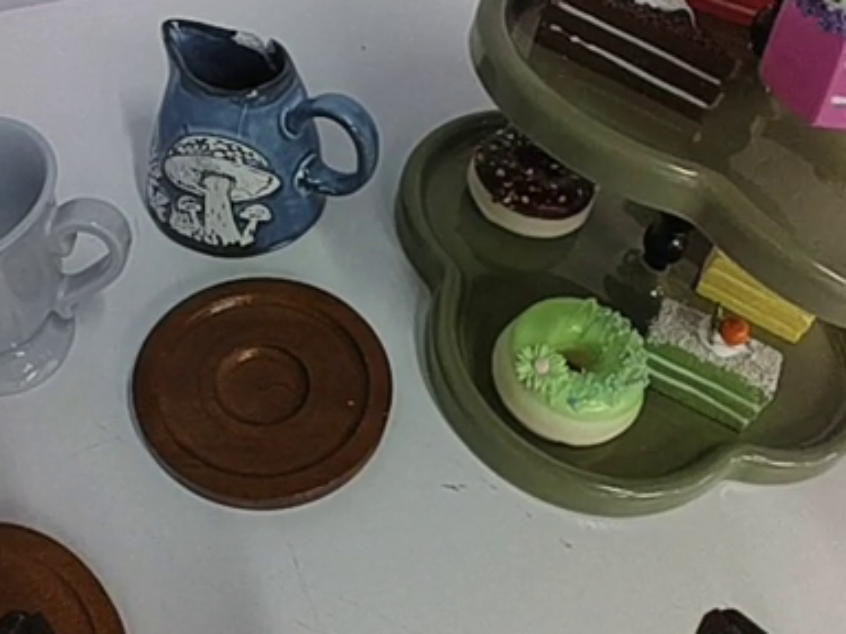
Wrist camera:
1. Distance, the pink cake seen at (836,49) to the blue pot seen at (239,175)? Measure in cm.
~25.0 cm
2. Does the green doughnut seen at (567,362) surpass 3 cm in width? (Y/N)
Y.
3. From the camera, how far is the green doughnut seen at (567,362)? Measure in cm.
It's about 30.9 cm away.
